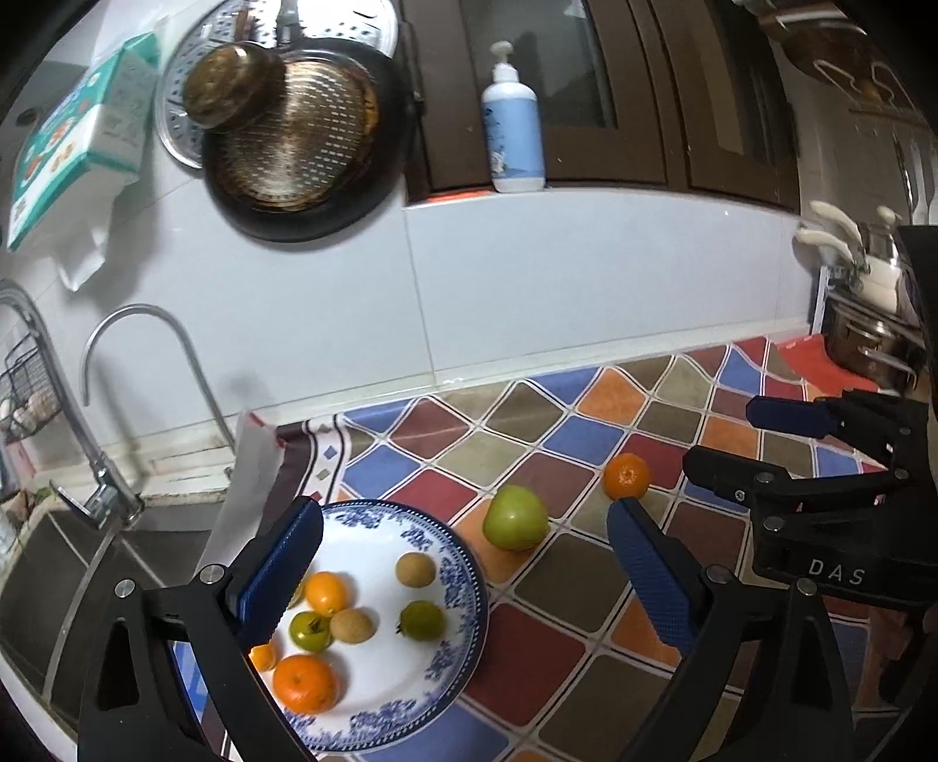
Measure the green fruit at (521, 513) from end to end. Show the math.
Real size ≈ 4.6 cm
Edge pixels: (503, 549), (532, 492)
Size in pixels = √((532 − 503)² + (549 − 492)²) = 64 px
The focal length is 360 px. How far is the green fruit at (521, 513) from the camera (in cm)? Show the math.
Depth = focal length × real size / size in pixels = 360 × 4.6 / 64 = 25.9 cm
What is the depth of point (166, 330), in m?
0.33
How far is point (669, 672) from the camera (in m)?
0.14
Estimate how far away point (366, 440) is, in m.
0.40
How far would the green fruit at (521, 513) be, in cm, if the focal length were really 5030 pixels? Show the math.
Depth = focal length × real size / size in pixels = 5030 × 4.6 / 64 = 361.5 cm
